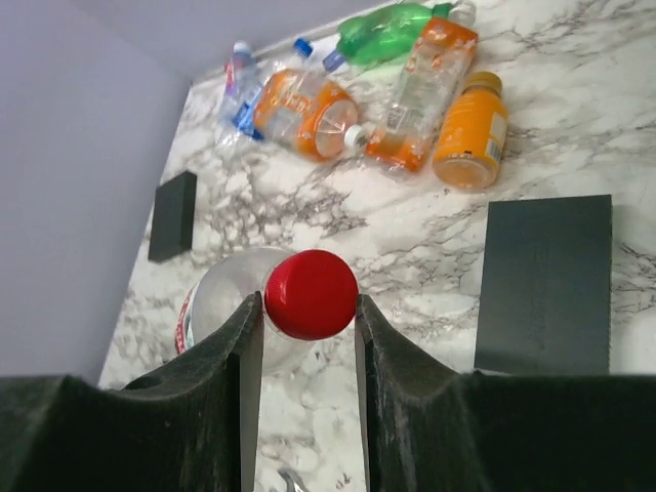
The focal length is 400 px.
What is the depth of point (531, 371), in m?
0.33
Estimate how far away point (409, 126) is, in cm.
45.7
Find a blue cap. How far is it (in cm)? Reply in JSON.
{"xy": [303, 48], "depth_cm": 62.2}
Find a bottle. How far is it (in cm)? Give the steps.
Pixel: (473, 137)
Edge pixels: (459, 189), (490, 73)
Size in pixels = √((490 − 459)² + (189 − 73)²) = 120 px
Actual size ≈ 12.4 cm
Distance = focal length × actual size ÷ size in pixels = 400 × 12.4 ÷ 120 = 41.3 cm
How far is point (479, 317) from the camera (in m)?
0.36
